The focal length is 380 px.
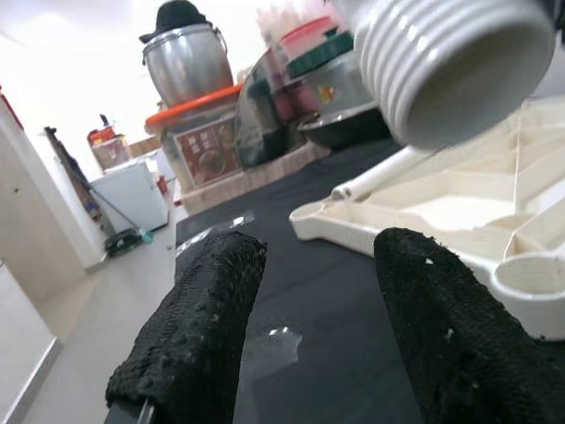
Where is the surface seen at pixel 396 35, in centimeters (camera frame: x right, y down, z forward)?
(4.8, -7.4, 15.6)

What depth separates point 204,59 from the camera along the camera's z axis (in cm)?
120.0

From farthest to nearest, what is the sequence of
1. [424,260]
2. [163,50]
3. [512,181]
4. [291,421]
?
1. [163,50]
2. [512,181]
3. [291,421]
4. [424,260]

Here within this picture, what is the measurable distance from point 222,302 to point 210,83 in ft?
4.102

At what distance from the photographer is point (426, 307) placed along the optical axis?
7.1 cm

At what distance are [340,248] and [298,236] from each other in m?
0.085

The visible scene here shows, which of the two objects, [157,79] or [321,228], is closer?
[321,228]

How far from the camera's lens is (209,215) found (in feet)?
2.894

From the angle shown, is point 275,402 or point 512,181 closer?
point 275,402

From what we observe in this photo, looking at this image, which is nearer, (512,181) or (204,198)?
(512,181)

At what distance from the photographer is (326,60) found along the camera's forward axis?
3.097ft

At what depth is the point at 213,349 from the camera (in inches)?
2.42

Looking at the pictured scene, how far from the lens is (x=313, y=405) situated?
0.918ft

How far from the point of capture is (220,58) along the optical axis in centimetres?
123.8

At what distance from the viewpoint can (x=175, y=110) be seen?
1.199m

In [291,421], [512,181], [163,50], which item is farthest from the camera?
[163,50]

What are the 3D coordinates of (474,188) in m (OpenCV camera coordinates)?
(0.237, -0.029, 0.461)

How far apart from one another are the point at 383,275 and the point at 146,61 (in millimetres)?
1318

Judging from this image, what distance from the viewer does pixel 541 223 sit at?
0.316 metres

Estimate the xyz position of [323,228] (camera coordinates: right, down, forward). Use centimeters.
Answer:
(5.8, 2.3, 52.6)

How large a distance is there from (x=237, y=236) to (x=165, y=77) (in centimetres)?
124.7

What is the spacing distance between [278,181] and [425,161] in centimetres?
43.3
